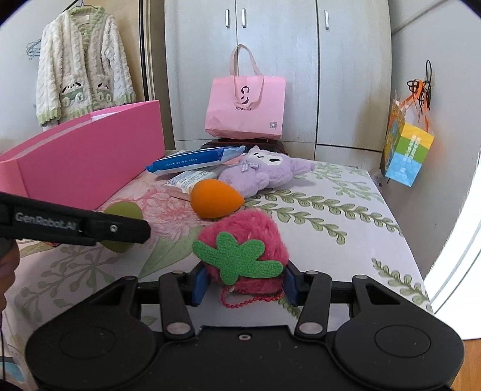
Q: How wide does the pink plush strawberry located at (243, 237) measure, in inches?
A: Maybe 1.8 inches.
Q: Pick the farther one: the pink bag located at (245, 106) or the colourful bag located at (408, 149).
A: The pink bag, I'd say.
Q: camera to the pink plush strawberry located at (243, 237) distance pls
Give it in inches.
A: Estimated at 4.9 inches.
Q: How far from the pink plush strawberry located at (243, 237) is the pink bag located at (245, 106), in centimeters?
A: roughly 81.3 centimeters
